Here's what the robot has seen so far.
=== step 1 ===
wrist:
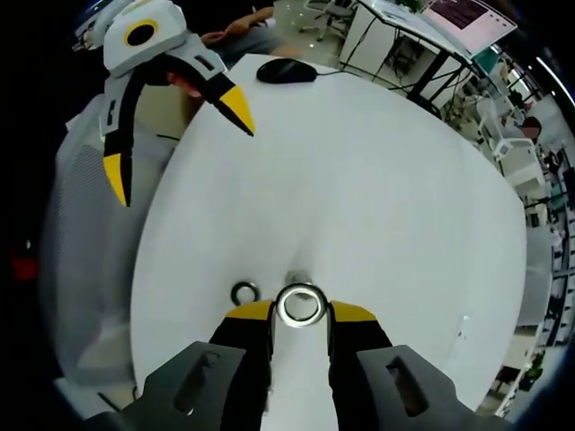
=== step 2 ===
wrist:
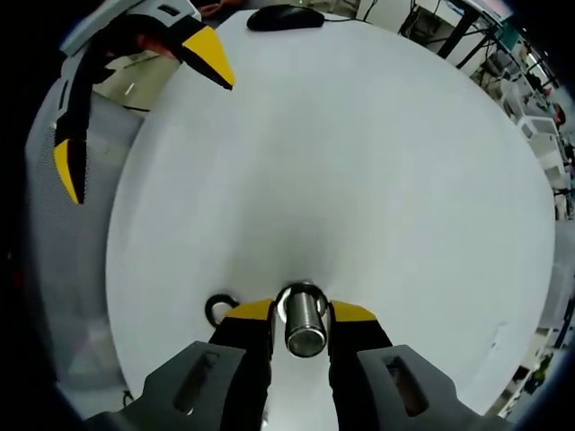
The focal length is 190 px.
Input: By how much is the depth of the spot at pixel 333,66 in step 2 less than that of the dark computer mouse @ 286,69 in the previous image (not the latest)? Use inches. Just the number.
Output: 4.0
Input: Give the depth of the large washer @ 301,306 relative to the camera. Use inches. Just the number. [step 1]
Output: 8.3
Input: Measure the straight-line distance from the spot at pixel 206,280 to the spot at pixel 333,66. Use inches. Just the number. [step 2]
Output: 9.7
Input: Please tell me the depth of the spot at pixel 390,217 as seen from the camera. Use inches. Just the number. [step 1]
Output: 9.7
